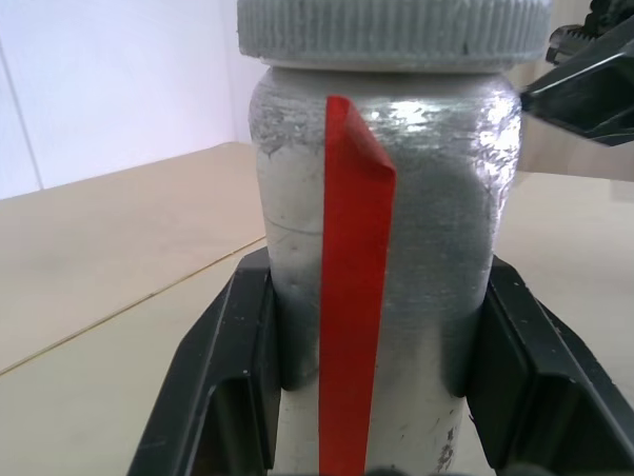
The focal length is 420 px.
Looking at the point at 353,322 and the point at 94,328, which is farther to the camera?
the point at 94,328

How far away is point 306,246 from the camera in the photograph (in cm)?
6.5

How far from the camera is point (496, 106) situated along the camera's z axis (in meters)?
0.060

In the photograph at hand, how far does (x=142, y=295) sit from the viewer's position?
0.307 metres

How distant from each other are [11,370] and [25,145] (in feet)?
1.473

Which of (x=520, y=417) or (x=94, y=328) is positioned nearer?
(x=520, y=417)

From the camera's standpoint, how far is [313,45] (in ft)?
0.187

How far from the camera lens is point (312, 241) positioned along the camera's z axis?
64 mm

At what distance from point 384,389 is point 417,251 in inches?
1.06

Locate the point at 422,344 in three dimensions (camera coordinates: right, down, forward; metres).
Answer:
(0.018, 0.018, 0.069)

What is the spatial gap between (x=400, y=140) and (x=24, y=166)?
0.659 meters

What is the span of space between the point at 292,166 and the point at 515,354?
4.4 centimetres

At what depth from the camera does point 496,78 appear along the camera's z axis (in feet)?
0.200

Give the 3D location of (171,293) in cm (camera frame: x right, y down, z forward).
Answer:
(-10.9, 4.1, 31.1)

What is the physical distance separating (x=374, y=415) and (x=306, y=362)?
0.015 m

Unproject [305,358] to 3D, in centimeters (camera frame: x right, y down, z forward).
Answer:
(-0.2, 2.2, 7.5)

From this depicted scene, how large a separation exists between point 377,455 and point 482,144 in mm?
60

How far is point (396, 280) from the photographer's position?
6.3cm

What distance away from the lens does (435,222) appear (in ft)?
0.198

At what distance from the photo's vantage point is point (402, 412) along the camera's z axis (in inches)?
2.95

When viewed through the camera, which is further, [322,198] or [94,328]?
[94,328]
